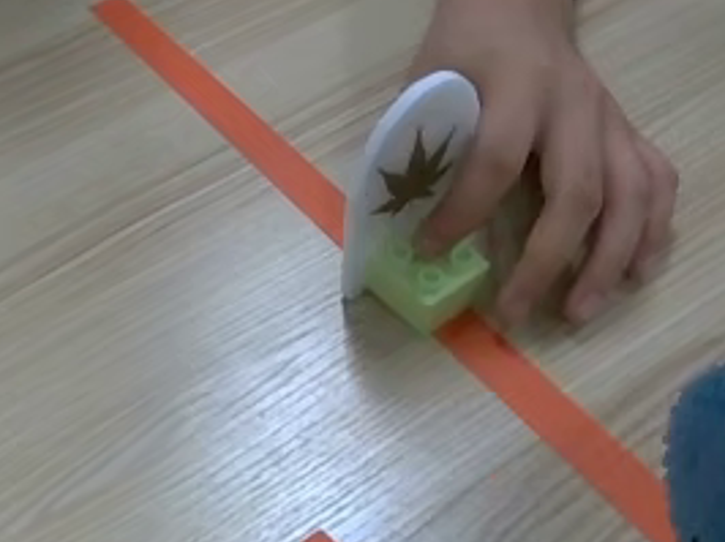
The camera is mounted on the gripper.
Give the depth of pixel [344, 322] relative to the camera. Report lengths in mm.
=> approximately 418 mm
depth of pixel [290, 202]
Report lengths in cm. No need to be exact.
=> approximately 46 cm
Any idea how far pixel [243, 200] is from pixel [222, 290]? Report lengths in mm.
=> approximately 50 mm
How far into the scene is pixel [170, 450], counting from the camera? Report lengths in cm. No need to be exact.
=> approximately 38 cm
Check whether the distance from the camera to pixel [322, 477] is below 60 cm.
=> yes
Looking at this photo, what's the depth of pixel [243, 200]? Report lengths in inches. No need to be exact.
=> approximately 18 in
